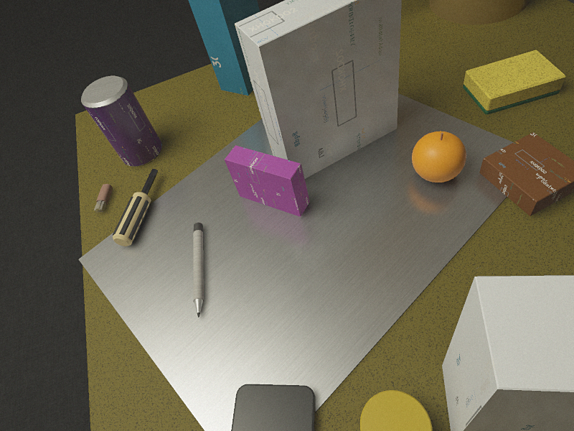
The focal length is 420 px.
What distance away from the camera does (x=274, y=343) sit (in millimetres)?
436

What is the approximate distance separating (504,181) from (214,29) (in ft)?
1.476

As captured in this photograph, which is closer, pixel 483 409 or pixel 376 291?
pixel 483 409

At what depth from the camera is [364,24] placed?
0.443 metres

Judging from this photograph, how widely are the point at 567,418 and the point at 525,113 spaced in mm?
433

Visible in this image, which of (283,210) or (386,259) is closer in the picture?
(386,259)

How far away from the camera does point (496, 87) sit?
0.563 meters

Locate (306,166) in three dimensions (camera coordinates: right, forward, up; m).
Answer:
(0.026, 0.548, 0.064)

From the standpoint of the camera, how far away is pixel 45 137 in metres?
1.937

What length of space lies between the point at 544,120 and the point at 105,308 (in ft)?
1.995

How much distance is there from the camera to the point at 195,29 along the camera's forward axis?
7.507 ft

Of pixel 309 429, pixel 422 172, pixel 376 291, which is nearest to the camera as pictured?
pixel 309 429

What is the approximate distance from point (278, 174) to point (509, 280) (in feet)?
0.925

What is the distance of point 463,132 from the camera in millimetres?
563

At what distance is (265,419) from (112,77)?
1.571ft

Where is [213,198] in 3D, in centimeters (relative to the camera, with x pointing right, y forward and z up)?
(-10.1, 57.3, 2.3)

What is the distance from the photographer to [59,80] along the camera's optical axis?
222.7cm

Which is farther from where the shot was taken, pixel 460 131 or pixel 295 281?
pixel 460 131

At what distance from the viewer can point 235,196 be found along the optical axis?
0.568 meters

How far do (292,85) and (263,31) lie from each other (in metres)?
0.062

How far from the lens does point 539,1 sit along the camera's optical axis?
71.1 cm

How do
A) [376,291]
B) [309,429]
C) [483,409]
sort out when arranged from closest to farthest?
[483,409] < [309,429] < [376,291]

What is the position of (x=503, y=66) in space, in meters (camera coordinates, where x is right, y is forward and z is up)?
(0.303, 0.586, 0.208)
